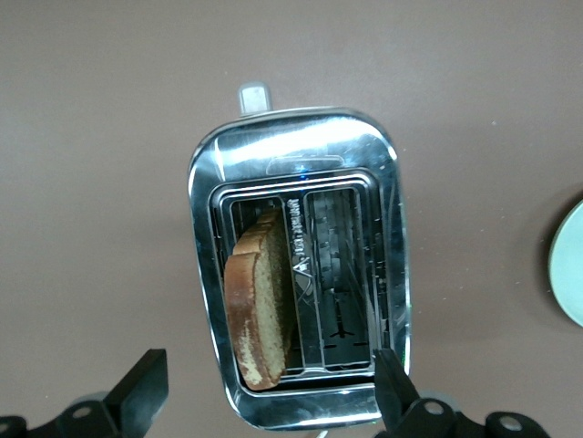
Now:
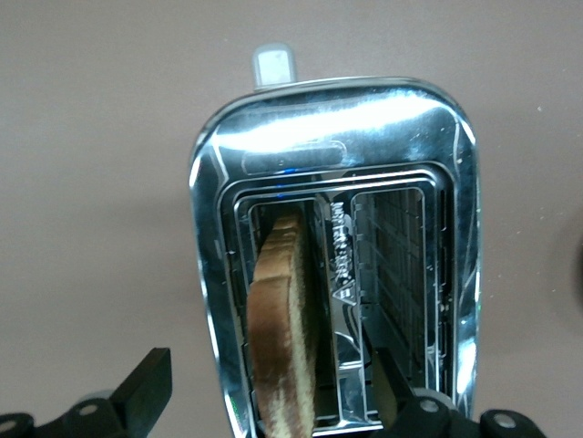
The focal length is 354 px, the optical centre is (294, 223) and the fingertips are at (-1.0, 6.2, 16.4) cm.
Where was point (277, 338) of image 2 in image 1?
[243, 291]
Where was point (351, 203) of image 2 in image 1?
[304, 200]
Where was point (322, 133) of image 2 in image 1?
[281, 149]
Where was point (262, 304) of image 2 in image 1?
[235, 269]
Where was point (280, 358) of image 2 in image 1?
[245, 306]
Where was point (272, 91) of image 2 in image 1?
[245, 120]
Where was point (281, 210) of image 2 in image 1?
[263, 209]
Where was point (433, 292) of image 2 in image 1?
[370, 267]
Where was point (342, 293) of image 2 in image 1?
[301, 267]
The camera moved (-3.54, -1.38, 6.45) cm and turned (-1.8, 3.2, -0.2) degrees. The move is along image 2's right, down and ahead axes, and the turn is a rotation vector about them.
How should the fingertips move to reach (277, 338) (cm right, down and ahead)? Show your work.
In image 1: (243, 291)
Lens distortion: small
With the camera's turn undone = (243, 291) rotated by (1.8, -3.2, 0.2) degrees = (223, 280)
Parallax in y = 280 - 338 = -58 px
Pixels from centre = 280 - 223 = 57 px
Depth = (focal length * move down - pixels from centre * move ahead) / parallax = (354 * (-1.38) - 57 * 6.45) / (-58) = (-488.52 - 367.65) / (-58) = -856.17 / (-58) = 14.8 cm
Right of the camera = (x - centre x) * depth / focal length = (277 - 294) * 14.8 / 354 = -0.7 cm
Down from the camera = (y - centre y) * depth / focal length = (338 - 223) * 14.8 / 354 = 4.8 cm
From the fingertips = (right, down, depth) - fingertips = (-0.7, 4.8, 14.8) - (-1.0, 6.2, 16.4) = (0.3, -1.4, -1.6) cm
If I closed now, would that point be between the fingertips? maybe
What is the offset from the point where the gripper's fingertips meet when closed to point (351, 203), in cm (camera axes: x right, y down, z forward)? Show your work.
In image 1: (304, 200)
Lens distortion: small
With the camera's turn undone = (304, 200) rotated by (1.8, -3.2, 0.2) degrees = (284, 189)
Parallax in x = 284 - 351 = -67 px
Pixels from centre = 284 - 294 = -10 px
Depth = (focal length * move right - pixels from centre * move ahead) / parallax = (354 * (-3.54) - (-10) * 6.45) / (-67) = (-1253.16 - (-64.5)) / (-67) = -1188.66 / (-67) = 17.7 cm
Right of the camera = (x - centre x) * depth / focal length = (351 - 294) * 17.7 / 354 = 2.9 cm
Down from the camera = (y - centre y) * depth / focal length = (203 - 223) * 17.7 / 354 = -1.0 cm
From the fingertips = (right, down, depth) - fingertips = (2.9, -1.0, 17.7) - (-1.0, 6.2, 16.4) = (3.9, -7.2, 1.3) cm
If I closed now, would that point be between the fingertips? no
